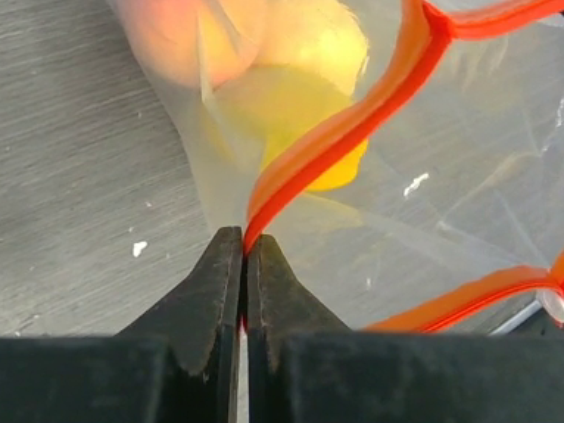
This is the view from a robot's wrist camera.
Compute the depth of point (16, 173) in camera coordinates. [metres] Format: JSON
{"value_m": 0.316}

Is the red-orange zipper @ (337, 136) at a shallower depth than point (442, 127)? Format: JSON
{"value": true}

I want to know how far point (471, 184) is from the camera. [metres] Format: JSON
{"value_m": 0.505}

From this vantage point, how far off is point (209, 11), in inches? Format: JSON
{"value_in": 12.8}

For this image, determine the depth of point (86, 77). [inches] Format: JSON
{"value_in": 13.1}

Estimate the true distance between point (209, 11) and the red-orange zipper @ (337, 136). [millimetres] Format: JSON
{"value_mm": 230}

